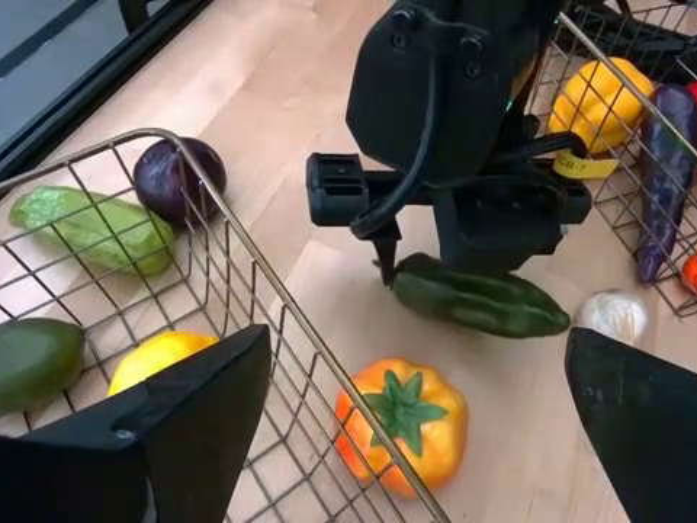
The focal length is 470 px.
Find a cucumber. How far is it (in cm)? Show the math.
Position in the image: (44, 208)
Edges: (13, 203), (168, 251)
Apparent size = √((168 − 13)² + (251 − 203)²) = 162 px
Physical size ≈ 12.5 cm
Depth = focal length × physical size / apparent size = 470 × 12.5 / 162 = 36.3 cm
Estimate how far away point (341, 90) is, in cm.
50.0
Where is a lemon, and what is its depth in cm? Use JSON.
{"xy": [173, 346], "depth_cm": 26.6}
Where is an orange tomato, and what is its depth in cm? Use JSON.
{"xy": [418, 406], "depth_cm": 27.1}
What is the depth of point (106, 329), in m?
0.343
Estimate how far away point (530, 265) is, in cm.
40.3
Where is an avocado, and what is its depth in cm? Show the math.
Position in the image: (18, 365)
Edges: (14, 320), (14, 411)
Apparent size = 411 − 320 = 91 px
Physical size ≈ 5.5 cm
Depth = focal length × physical size / apparent size = 470 × 5.5 / 91 = 28.4 cm
